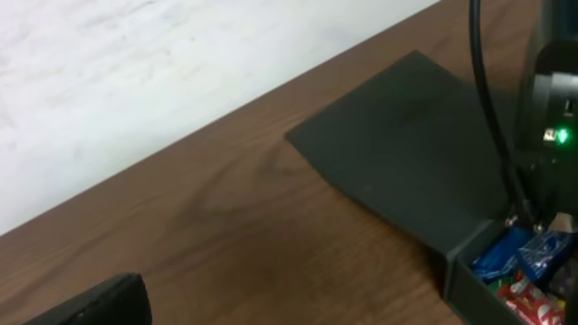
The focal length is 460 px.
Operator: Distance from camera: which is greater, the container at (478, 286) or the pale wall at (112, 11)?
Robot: The pale wall
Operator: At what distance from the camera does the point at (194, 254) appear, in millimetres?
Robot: 452 mm
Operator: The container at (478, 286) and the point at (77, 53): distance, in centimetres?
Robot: 40.2 cm
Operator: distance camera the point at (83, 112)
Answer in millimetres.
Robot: 485 mm
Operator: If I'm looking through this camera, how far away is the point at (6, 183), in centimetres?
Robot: 49.9 cm
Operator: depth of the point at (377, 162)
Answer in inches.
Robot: 17.6 in
